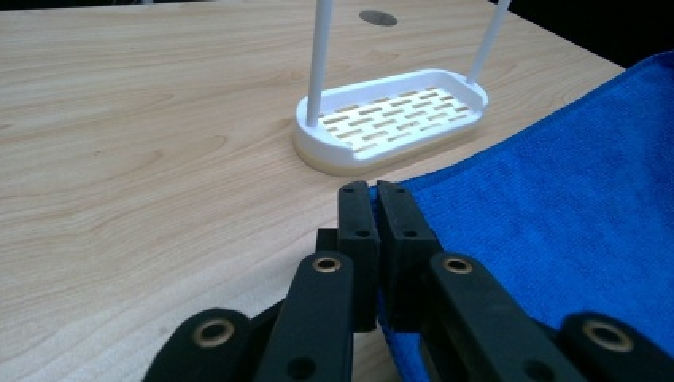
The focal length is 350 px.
Q1. Need to know the nearer one: pixel (178,252) or pixel (366,104).
A. pixel (366,104)
B. pixel (178,252)
A1. B.

Q2. Is pixel (169,263) nearer the camera than pixel (153,131), or is it the reverse?
A. pixel (153,131)
B. pixel (169,263)
A2. B.

Q3. From where the camera is, is pixel (172,328) the more distant one compared to pixel (611,209)?
A. Yes
B. No
A3. B.

Q4. How far does pixel (387,223) lie from the point of view of this shot?
A. 3.5 cm
B. 5.4 cm
C. 8.3 cm
A4. C.

